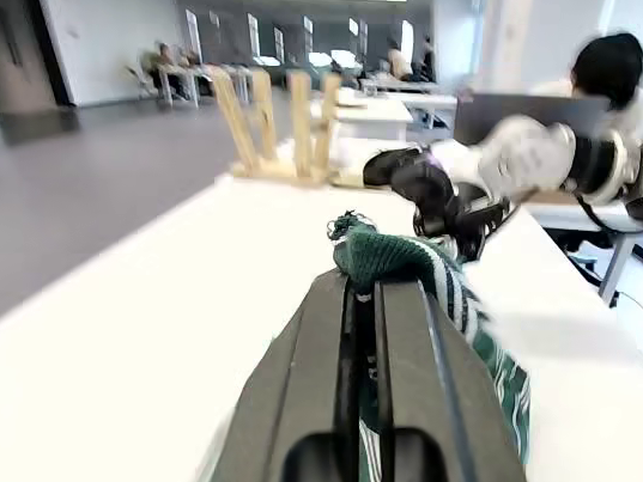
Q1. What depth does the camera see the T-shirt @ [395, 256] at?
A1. 0.079 metres

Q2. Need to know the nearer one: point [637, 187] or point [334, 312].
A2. Point [334, 312]

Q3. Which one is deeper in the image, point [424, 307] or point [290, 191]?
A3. Point [290, 191]

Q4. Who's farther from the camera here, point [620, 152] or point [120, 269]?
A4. Point [120, 269]

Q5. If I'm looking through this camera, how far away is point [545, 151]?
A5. 0.328 metres

